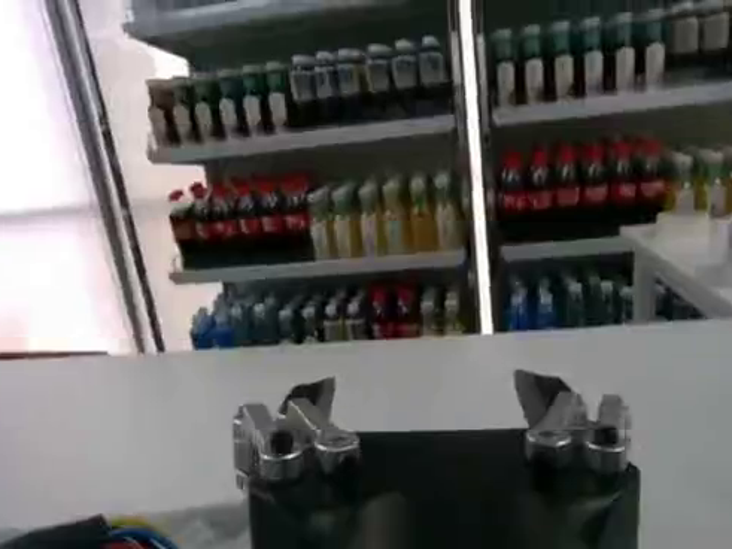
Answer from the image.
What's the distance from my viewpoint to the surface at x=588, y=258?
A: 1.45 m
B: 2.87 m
A: 1.45 m
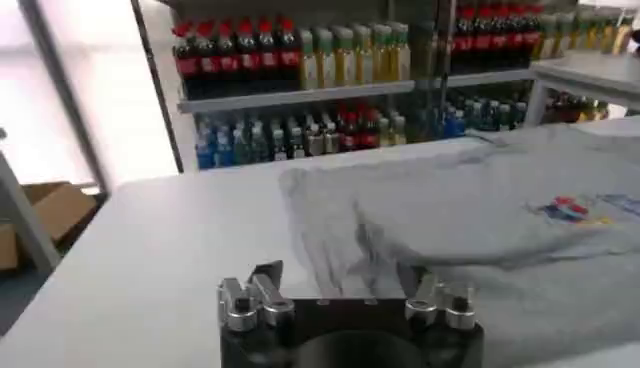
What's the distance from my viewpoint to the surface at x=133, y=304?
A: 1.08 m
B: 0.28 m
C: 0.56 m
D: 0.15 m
B: 0.28 m
